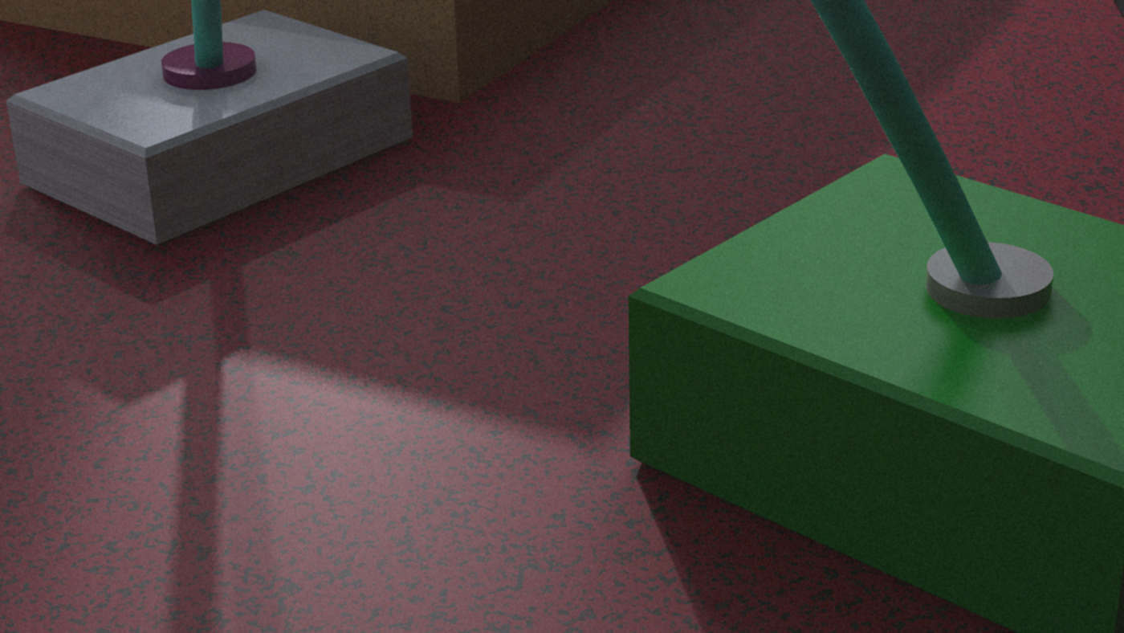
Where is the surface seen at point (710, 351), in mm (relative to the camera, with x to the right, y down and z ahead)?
(33, 8, 426)

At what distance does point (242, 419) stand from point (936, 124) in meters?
0.27

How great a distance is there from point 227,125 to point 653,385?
19.2cm

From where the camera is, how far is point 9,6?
74.8 cm

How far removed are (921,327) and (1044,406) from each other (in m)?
0.04

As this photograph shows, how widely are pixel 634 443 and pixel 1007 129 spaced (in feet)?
0.78

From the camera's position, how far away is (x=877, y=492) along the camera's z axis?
407 millimetres

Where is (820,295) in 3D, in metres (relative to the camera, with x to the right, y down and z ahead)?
(0.058, -0.005, 0.431)

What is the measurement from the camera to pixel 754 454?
42.9 centimetres

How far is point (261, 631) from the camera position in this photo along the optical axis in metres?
0.41

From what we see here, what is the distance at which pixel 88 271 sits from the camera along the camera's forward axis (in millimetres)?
556

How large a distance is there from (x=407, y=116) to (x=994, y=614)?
0.979 feet

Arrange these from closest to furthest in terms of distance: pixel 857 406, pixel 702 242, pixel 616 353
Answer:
pixel 857 406 → pixel 616 353 → pixel 702 242

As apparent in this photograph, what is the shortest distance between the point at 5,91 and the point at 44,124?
0.358 feet

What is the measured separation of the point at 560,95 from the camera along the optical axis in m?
0.67

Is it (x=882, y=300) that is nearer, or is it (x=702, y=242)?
(x=882, y=300)

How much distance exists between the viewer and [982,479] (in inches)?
15.21

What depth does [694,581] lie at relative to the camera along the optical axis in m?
0.42

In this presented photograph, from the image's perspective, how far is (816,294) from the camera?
432 millimetres

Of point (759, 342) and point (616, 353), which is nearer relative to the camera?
point (759, 342)

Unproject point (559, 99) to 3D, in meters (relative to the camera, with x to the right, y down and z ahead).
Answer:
(-0.001, -0.075, 0.665)

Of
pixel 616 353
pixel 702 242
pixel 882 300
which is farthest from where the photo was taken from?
pixel 702 242
